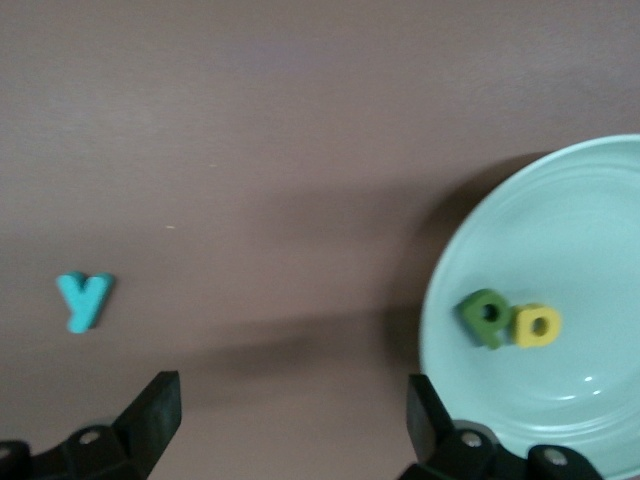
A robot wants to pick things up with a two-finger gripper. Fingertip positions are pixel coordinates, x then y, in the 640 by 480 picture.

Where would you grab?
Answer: [[521, 375], [532, 268]]

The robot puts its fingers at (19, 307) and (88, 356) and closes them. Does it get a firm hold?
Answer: No

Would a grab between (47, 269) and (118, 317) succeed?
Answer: Yes

